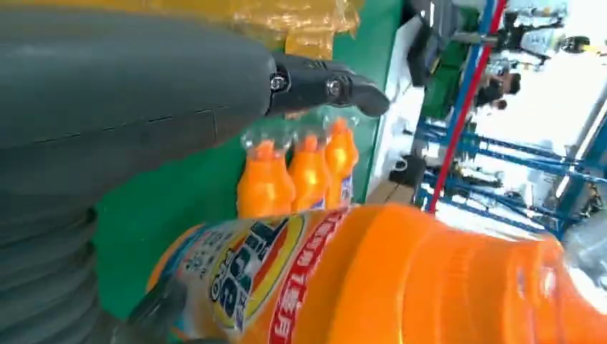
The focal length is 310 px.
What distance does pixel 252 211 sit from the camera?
14.74 inches

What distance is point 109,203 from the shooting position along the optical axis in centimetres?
25.6

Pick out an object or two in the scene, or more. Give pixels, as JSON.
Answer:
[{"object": "held bottle", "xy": [401, 279]}]
